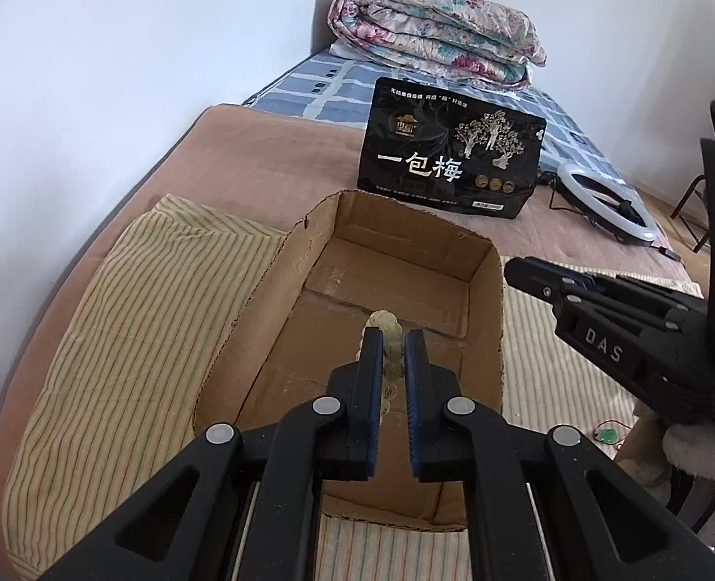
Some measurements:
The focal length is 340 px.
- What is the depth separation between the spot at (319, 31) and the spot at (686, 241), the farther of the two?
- Around 29.8cm.
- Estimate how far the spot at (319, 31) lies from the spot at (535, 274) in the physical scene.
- Around 119.1cm.
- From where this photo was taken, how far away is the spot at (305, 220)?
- Around 28.3cm.
